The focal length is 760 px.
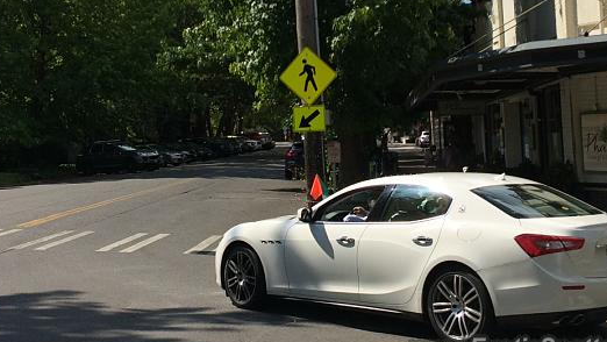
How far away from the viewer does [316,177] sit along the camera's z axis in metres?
11.9

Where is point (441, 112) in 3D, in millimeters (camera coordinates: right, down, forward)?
(3976, -1694, 21896)

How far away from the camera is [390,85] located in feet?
60.8

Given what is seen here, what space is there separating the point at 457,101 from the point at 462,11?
261 cm

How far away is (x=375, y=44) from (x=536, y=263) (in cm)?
1013

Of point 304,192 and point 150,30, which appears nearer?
point 304,192

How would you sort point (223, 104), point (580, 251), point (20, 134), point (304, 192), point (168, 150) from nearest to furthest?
1. point (580, 251)
2. point (304, 192)
3. point (20, 134)
4. point (168, 150)
5. point (223, 104)

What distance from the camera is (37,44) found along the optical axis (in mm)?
41852

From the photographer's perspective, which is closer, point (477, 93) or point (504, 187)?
point (504, 187)

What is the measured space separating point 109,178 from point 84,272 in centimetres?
2414

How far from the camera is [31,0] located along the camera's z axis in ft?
138

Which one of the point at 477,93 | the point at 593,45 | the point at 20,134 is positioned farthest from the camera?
the point at 20,134

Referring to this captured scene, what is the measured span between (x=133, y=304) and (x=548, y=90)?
11057 mm

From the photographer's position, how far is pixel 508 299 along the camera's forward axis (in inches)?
240

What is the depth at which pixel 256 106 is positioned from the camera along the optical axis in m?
22.8

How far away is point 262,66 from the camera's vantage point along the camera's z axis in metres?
17.1

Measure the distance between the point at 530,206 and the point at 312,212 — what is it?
225 centimetres

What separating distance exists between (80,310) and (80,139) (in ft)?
128

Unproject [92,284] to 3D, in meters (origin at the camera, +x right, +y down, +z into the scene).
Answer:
(-2.83, 1.52, 10.26)

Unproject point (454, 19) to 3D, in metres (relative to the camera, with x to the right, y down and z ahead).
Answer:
(4.16, -4.19, 20.93)

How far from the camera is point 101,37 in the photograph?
44110 mm

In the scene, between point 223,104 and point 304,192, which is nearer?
point 304,192

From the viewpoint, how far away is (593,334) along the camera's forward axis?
6.87 m
